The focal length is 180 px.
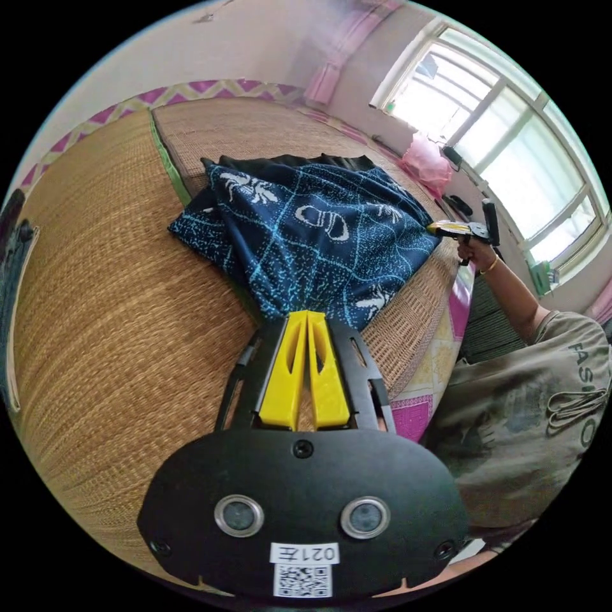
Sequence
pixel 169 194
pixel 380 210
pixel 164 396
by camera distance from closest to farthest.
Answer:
pixel 164 396
pixel 169 194
pixel 380 210

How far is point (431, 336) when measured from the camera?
1.060 feet

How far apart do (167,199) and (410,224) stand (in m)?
0.56

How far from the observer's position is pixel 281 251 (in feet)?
0.80

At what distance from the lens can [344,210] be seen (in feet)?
1.04

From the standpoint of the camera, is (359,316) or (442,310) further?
(442,310)

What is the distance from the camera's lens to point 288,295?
9.37 inches

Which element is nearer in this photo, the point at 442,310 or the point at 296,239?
the point at 296,239

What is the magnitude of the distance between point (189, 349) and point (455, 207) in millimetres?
1888

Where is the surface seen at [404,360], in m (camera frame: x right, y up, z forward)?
(0.164, -0.082, 0.276)

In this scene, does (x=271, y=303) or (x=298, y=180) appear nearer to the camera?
(x=271, y=303)

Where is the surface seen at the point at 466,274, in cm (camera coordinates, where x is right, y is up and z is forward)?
(64.1, 15.4, 55.3)

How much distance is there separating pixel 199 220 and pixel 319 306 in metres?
0.23

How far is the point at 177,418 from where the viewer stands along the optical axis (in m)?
0.14

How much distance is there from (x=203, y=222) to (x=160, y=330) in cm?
17.1

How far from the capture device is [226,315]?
0.698 ft

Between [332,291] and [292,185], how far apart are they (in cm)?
23.7

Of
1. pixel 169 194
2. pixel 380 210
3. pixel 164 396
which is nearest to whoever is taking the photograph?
pixel 164 396

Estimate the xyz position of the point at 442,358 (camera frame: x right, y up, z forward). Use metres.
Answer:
(0.287, -0.099, 0.317)

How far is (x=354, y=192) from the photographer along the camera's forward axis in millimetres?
370

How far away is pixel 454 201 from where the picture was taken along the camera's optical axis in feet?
3.44

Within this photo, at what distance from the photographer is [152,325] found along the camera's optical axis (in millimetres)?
169

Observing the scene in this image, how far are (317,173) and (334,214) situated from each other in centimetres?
13.4
